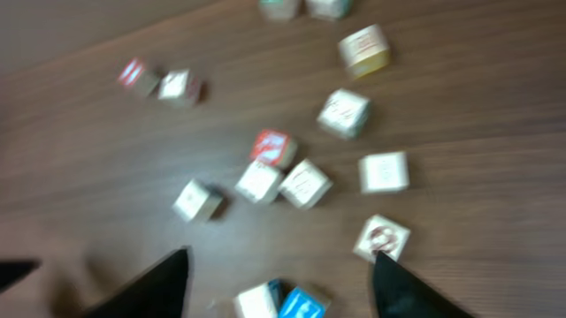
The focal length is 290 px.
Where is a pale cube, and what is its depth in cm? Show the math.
Pixel: (384, 237)
Edge pixels: (362, 231), (401, 251)
Size in the image = √((401 − 362)² + (251 − 231)²) = 44 px
Physical size ≈ 3.2 cm
Distance from the camera = focal length × physical size / size in the image = 290 × 3.2 / 44 = 21.1 cm
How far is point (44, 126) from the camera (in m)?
0.442
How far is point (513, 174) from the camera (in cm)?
22.9
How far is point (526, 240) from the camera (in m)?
0.217
